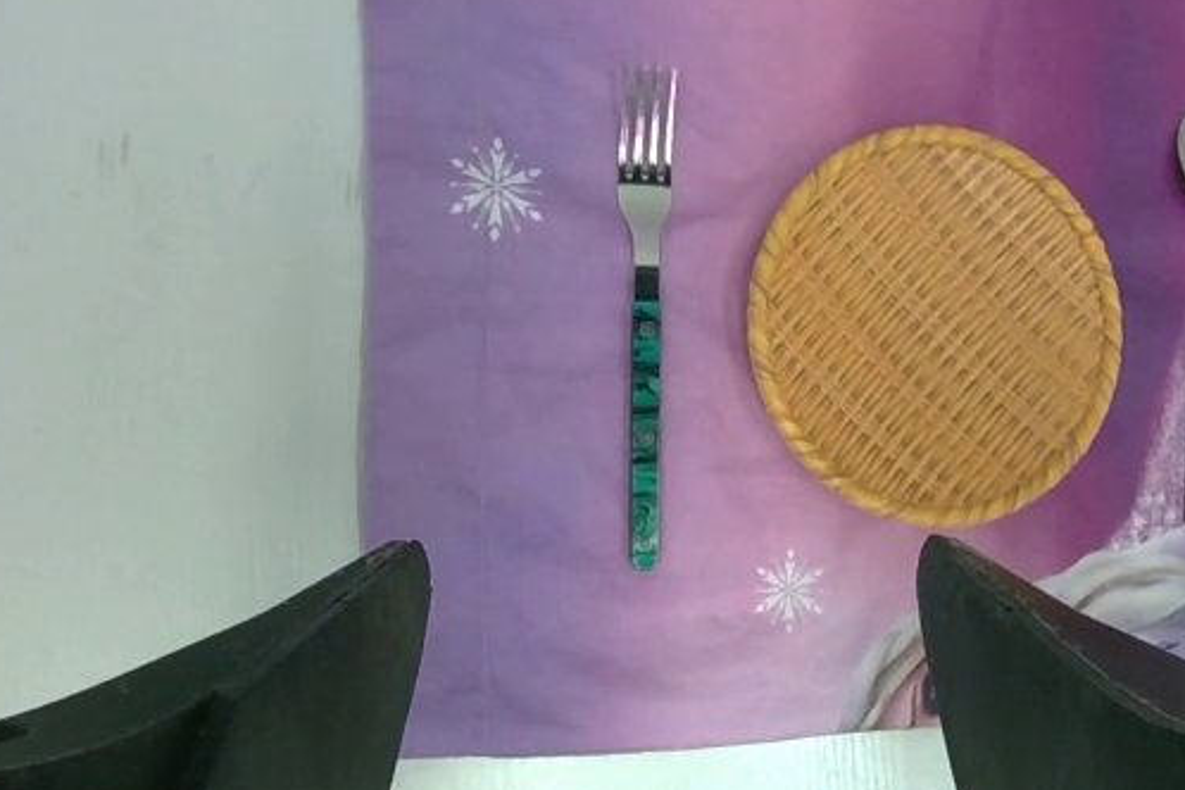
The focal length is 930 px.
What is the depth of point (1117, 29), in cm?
45.5
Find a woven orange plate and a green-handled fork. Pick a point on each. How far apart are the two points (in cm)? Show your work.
Woven orange plate: pixel (933, 312), depth ≈ 42.9 cm
Green-handled fork: pixel (643, 158), depth ≈ 40.8 cm
Difference in the image plane ≈ 14.8 cm
Depth difference = 42.9 - 40.8 = 2.1 cm
Total distance = √(difference in the image plane² + depth difference²) = √(14.8² + 2.1²) = 14.9 cm
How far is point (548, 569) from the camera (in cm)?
39.6
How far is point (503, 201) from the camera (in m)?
0.396
